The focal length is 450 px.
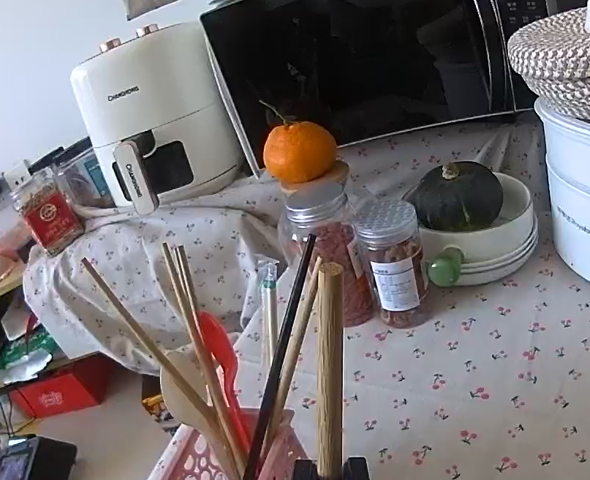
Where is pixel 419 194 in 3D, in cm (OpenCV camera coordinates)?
(13.3, -5.4, 48.2)

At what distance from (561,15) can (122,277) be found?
2.346 feet

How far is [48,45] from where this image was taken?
83.5 cm

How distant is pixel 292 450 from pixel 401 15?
517mm

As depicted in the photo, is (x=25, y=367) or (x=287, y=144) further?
(x=25, y=367)

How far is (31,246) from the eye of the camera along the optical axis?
0.829 metres

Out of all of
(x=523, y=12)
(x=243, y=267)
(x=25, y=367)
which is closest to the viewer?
(x=523, y=12)

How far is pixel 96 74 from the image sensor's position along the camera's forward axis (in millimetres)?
618

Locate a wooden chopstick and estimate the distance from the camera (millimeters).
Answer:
(330, 370), 121 millimeters

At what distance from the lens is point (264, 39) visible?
0.541 m

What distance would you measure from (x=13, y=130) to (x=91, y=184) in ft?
1.203

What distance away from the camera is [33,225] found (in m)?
0.725

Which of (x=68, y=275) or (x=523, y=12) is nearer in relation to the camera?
(x=523, y=12)

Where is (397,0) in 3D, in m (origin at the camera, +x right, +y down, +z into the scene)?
(0.118, -0.315, 0.510)

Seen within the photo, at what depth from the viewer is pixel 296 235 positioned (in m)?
0.438

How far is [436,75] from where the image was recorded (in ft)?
1.840

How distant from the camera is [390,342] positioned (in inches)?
16.88

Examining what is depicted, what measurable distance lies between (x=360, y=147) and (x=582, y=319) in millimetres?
385
